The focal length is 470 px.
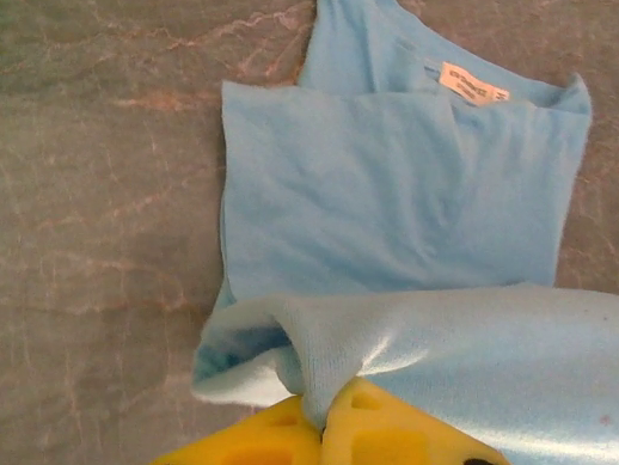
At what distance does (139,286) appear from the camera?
230 mm

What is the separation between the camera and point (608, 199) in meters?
0.324

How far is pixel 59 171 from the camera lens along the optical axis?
0.726 ft

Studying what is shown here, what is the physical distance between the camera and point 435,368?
0.399ft

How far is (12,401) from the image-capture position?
0.696 ft

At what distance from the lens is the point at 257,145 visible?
249 millimetres

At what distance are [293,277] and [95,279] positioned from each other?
9.8cm

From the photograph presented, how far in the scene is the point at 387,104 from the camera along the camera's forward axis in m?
0.272

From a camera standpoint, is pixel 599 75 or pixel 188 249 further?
pixel 599 75

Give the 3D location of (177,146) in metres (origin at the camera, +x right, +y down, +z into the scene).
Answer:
(-0.066, -0.043, 0.238)

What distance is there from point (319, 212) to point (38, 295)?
14.3cm

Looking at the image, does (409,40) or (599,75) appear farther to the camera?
(599,75)

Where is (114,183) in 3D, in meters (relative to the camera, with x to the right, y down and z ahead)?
(-0.094, -0.024, 0.228)

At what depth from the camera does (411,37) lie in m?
0.278

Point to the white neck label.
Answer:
(472, 86)

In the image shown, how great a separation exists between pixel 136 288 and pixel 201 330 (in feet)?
0.124

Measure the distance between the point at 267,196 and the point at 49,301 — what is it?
115mm

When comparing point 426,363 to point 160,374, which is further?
point 160,374
